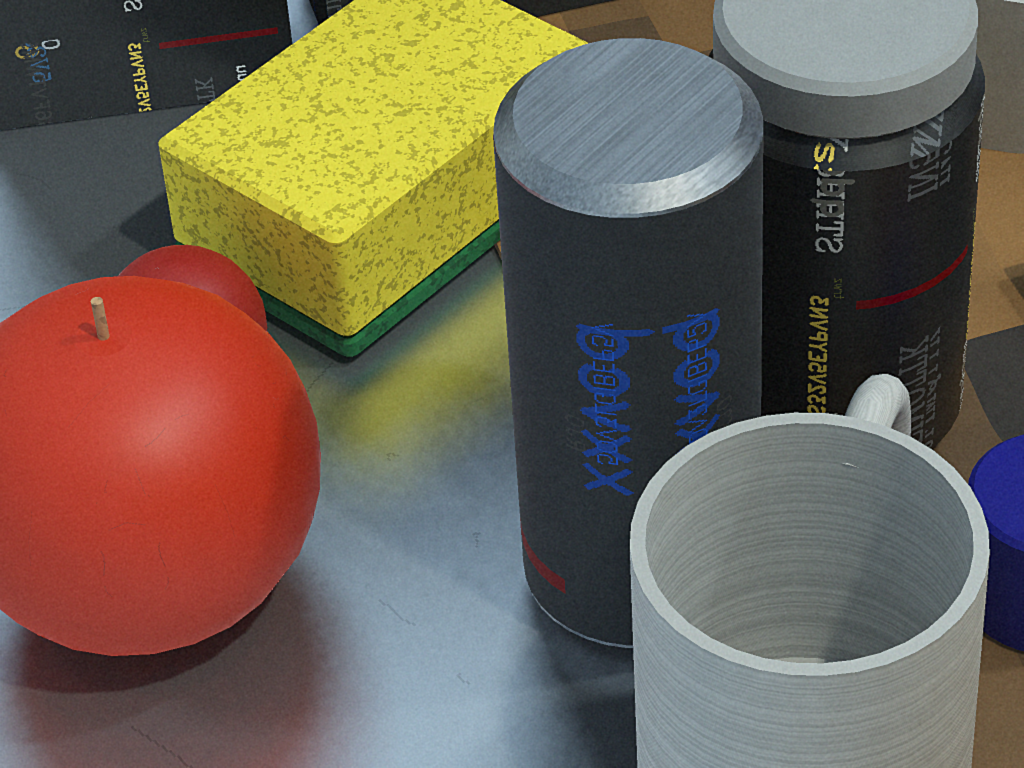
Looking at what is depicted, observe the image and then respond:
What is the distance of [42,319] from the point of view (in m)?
0.659

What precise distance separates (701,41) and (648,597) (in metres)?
0.279

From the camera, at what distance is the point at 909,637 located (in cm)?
65.0

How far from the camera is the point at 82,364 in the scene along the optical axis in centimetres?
64.6

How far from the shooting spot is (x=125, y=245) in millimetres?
789

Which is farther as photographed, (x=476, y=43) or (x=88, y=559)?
(x=476, y=43)

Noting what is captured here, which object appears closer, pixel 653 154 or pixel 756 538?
pixel 653 154

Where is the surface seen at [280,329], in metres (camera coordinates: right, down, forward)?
(-0.057, -0.013, 0.764)

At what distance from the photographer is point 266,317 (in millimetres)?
767

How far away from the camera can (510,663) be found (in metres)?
0.682

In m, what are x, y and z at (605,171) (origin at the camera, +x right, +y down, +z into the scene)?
(0.018, -0.041, 0.590)

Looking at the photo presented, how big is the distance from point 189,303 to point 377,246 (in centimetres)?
8.3

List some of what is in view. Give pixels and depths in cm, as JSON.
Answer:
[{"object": "sponge", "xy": [358, 161], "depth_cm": 74.2}, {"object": "can", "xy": [622, 297], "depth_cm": 60.2}]

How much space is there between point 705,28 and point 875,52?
20.3 cm

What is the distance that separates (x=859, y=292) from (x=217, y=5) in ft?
0.728

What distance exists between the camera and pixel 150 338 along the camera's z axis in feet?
2.134

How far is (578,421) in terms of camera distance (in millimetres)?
630
